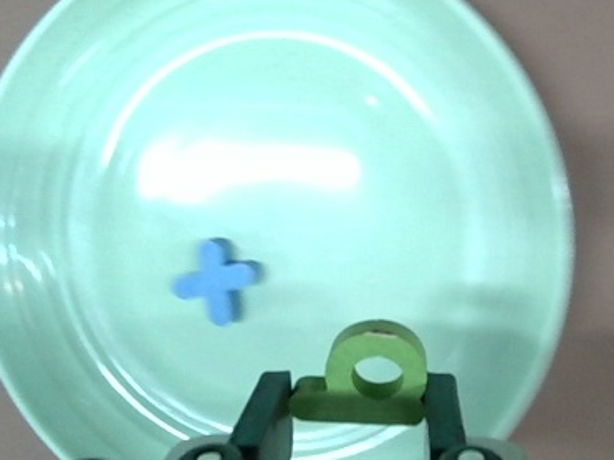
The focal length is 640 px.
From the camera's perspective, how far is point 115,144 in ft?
0.781

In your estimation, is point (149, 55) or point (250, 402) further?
point (149, 55)

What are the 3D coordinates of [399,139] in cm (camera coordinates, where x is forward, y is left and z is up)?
(21.2, -3.1, 3.0)

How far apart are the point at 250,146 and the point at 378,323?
3.82 inches

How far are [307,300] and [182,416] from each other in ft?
0.206

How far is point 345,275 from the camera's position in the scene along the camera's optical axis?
223 millimetres

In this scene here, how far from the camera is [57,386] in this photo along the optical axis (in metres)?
0.239

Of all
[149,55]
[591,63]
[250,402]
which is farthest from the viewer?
[149,55]

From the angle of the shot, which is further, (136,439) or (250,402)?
(136,439)

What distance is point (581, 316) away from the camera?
0.678 feet

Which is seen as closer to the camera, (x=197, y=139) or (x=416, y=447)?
(x=416, y=447)

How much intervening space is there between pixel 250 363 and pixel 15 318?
8.2 cm

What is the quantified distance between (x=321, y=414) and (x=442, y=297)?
75mm

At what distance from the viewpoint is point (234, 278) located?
0.227 metres

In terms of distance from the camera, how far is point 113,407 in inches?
9.56

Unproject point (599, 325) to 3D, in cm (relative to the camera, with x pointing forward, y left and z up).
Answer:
(20.5, -9.8, -3.2)

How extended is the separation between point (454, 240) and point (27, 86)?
0.153 metres

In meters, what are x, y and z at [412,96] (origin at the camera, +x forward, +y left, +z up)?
(0.208, -0.035, 0.044)

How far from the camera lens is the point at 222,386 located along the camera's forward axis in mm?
239

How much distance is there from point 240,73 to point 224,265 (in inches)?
2.62

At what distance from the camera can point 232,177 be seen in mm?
230

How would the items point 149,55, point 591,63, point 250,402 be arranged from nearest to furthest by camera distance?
1. point 250,402
2. point 591,63
3. point 149,55

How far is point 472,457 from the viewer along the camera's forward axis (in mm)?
117
